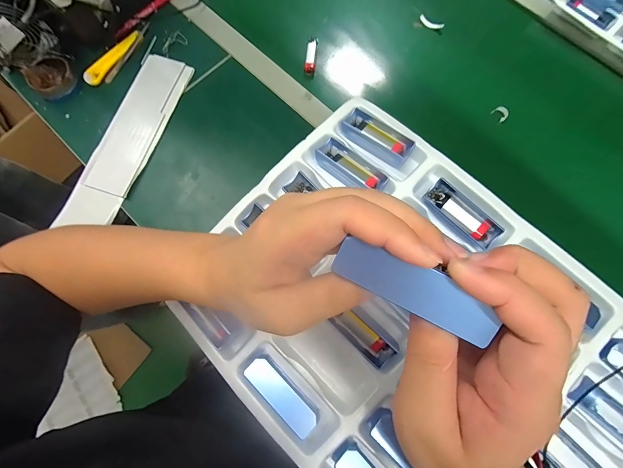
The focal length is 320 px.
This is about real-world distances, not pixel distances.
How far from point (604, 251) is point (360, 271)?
2.176ft

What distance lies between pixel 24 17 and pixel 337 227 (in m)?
0.60

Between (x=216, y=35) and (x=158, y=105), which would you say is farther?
(x=216, y=35)

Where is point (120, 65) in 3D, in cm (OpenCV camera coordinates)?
(-32.6, -28.7, 54.3)

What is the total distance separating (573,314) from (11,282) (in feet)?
1.23

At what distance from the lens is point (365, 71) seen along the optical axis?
1079mm

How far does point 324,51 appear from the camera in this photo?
0.89 m

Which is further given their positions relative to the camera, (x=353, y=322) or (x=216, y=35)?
(x=216, y=35)

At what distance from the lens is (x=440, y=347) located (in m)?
0.15

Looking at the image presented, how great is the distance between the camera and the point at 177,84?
523mm

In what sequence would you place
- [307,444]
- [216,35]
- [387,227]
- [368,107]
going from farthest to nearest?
1. [216,35]
2. [368,107]
3. [307,444]
4. [387,227]

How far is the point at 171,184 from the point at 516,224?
17.72 inches

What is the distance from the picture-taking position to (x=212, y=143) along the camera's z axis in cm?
50.6

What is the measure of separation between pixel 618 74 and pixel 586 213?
248 millimetres

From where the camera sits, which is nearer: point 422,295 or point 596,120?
point 422,295

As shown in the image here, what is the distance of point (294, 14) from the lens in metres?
0.89

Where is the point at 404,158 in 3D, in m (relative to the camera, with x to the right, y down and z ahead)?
(0.099, -0.080, 0.337)

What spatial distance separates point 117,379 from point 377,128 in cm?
124.2

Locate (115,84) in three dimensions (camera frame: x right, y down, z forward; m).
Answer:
(-0.334, -0.255, 0.544)

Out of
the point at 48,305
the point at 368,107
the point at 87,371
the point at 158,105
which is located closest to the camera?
the point at 48,305

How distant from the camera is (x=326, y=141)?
345 mm

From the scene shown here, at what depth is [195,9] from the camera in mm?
573

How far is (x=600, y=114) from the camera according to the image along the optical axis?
59.6 cm
